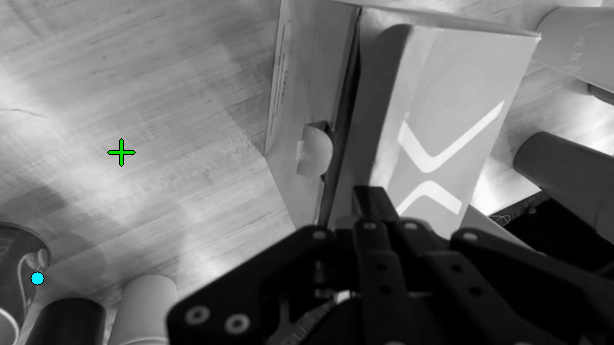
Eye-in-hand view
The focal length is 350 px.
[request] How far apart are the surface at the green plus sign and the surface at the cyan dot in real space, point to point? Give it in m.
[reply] 0.134 metres.
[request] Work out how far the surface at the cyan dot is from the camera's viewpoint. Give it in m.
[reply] 0.314 metres.
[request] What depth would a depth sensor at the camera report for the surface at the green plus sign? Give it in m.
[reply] 0.315 metres.
